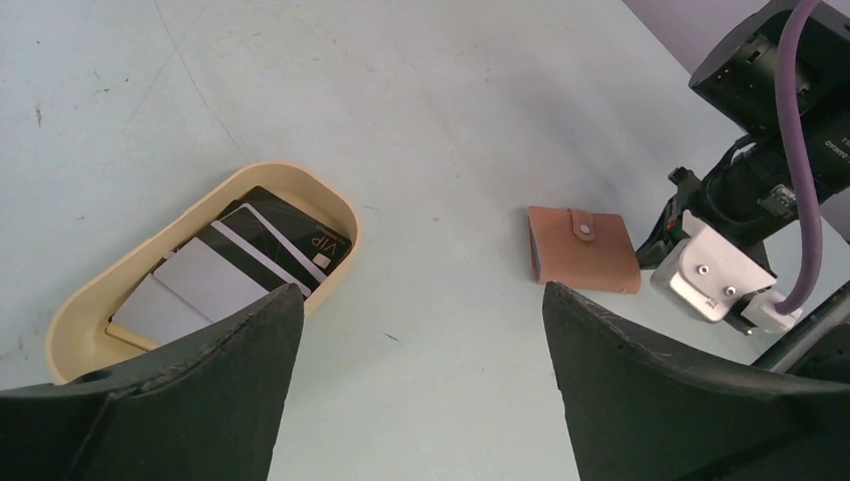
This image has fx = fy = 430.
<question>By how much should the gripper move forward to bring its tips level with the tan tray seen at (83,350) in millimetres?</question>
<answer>Close to 26 millimeters.</answer>
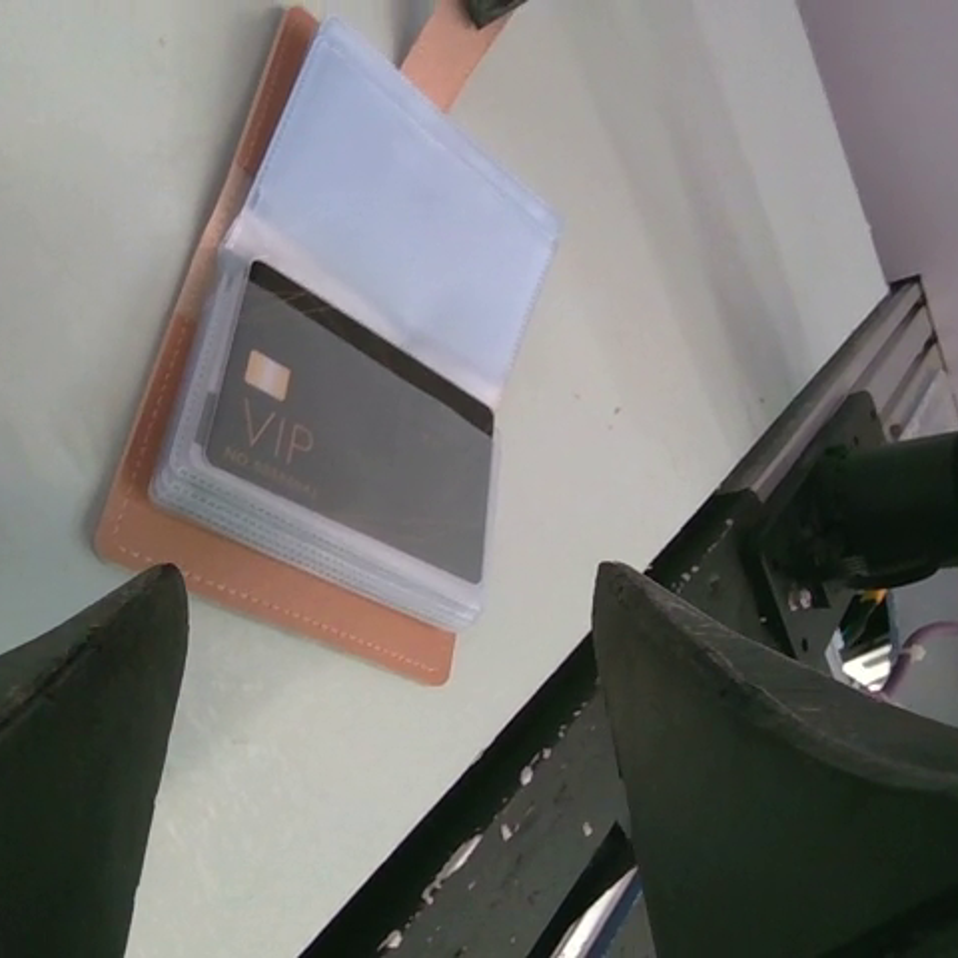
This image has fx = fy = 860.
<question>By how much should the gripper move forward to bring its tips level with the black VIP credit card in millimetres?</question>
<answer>Close to 59 millimeters.</answer>
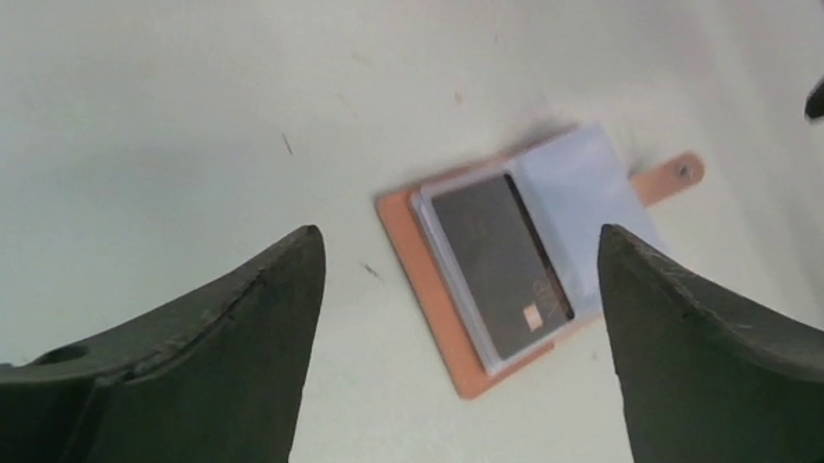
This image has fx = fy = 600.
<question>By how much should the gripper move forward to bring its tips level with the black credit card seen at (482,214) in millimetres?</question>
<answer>Close to 95 millimeters.</answer>
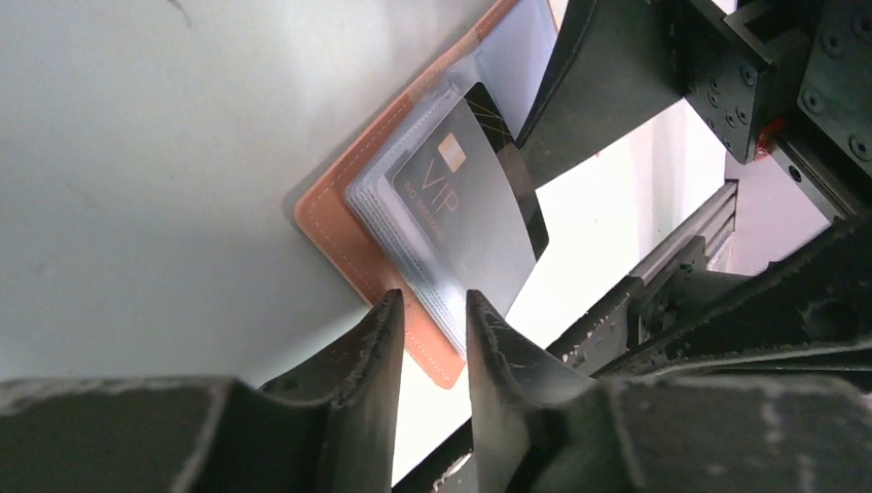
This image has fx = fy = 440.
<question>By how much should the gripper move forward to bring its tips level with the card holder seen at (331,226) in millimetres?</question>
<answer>Close to 9 millimeters.</answer>
